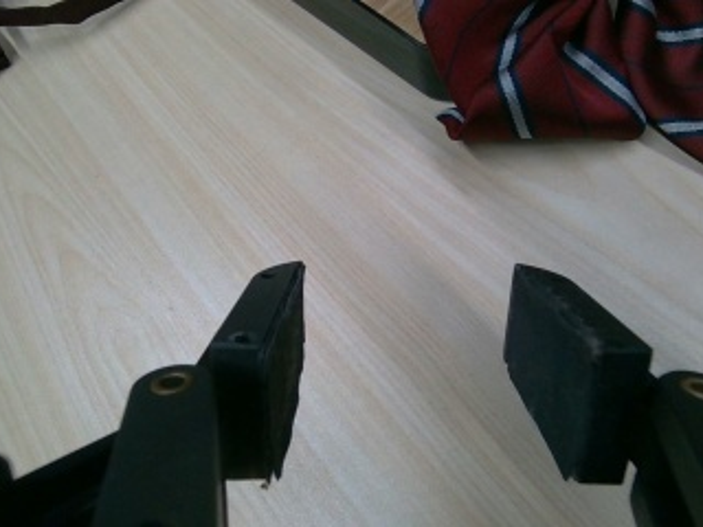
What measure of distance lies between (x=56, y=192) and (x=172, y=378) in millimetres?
203

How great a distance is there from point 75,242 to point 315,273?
0.380 feet

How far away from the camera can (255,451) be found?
74 mm

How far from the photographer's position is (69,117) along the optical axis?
24.2cm

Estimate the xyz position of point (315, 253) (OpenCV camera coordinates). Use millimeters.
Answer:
(-14, -4, 187)

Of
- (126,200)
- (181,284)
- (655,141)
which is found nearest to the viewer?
(655,141)

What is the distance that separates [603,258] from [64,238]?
22.5 cm

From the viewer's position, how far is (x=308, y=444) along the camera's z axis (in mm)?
165

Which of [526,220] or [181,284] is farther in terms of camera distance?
[181,284]

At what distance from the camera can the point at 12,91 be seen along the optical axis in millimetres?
259

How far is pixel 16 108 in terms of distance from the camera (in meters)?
0.25

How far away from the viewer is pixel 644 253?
6.24 inches

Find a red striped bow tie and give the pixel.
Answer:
(653, 77)

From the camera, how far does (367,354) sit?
17.0cm

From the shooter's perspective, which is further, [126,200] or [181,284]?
[126,200]

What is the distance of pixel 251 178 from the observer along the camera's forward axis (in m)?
0.20

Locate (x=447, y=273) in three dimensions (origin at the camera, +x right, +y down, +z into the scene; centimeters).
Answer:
(3.5, 0.4, 17.2)
